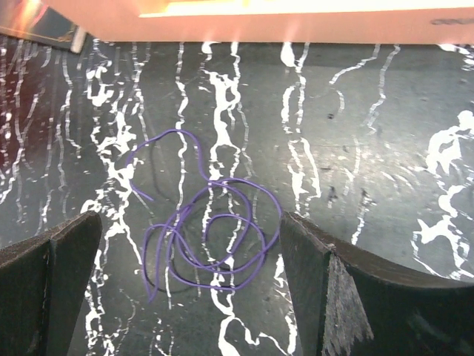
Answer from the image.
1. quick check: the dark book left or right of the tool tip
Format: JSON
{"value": "left"}
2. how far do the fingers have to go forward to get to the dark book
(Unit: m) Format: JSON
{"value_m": 0.288}
